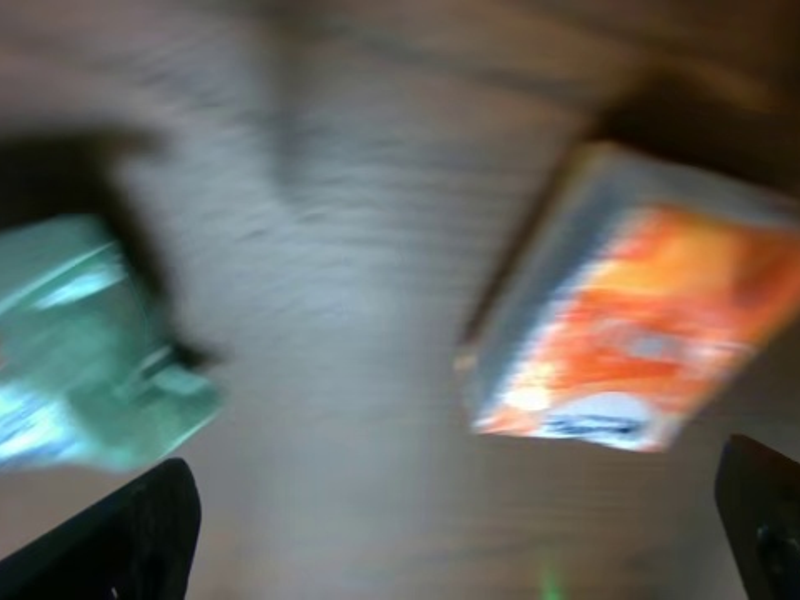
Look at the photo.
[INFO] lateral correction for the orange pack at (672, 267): right
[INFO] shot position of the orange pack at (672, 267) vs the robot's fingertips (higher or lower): higher
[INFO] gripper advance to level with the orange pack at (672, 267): 2.5 centimeters
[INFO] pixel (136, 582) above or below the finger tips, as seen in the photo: below
